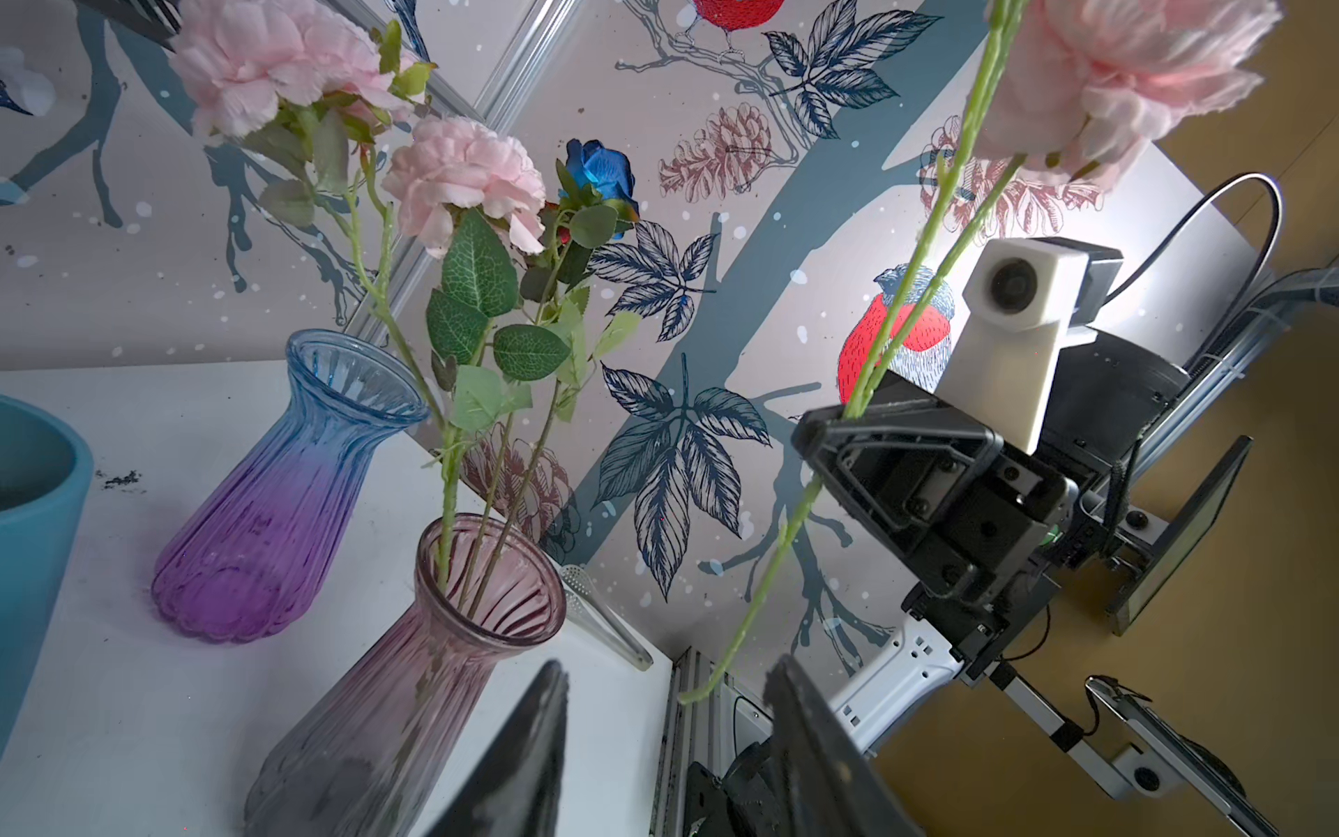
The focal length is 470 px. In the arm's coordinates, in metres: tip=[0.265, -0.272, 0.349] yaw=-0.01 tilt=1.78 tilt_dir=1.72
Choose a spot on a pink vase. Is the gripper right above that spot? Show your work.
Pink vase: at (376, 710)
Going straight down, the gripper lands: below the image
Offset right in the image ≈ -0.050 m
Offset up in the image ≈ 0.160 m
Image right, in the arm's axes = (cos(yaw), sin(yaw)) = (cos(-0.01), sin(-0.01)) = (1.000, -0.010)
Image up, in the arm's axes = (-sin(yaw), cos(yaw)) = (0.010, 1.000)
Move = offset right · image right + offset up · image up = -0.050 · (1.000, -0.010) + 0.160 · (0.010, 1.000) = (-0.048, 0.161) m
New position = tip + move = (0.265, -0.272) + (-0.048, 0.161) = (0.217, -0.111) m
Distance to move = √((-0.048)² + 0.161²) = 0.168 m
Lined up (within 0.02 m)? 0.168 ≥ 0.02, so no
